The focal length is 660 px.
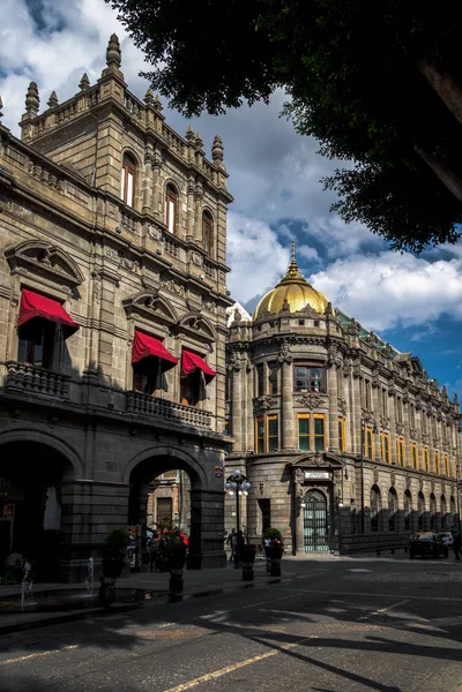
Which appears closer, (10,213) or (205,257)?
(10,213)

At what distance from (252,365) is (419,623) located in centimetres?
3356

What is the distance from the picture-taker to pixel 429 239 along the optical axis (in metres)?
15.2

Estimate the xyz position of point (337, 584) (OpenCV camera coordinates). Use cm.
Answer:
(340, 759, 2095)

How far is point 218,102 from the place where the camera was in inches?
589

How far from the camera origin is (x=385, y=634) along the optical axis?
11680mm

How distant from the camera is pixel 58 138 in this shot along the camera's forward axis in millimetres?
26000

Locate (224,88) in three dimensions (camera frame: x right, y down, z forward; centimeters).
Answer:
(-14, -571, 1457)

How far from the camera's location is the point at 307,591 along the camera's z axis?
18.8 metres

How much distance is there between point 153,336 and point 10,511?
8.14 meters

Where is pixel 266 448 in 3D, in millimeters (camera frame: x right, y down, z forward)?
(2346, 6806, 43844)

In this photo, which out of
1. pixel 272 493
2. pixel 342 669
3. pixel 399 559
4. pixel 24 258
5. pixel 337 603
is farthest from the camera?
pixel 272 493

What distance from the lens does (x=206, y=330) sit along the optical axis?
94.3ft

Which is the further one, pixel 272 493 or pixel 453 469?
pixel 453 469

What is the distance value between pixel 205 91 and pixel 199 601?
40.0ft

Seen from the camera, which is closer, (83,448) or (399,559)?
(83,448)

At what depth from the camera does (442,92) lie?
948 cm

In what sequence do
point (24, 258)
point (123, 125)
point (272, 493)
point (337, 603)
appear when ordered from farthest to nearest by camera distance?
point (272, 493)
point (123, 125)
point (24, 258)
point (337, 603)

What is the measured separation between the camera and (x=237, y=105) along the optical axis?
14961 millimetres

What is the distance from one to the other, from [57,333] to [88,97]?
405 inches

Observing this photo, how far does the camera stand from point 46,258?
21000mm

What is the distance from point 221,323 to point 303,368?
15.6m

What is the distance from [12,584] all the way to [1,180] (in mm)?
12226
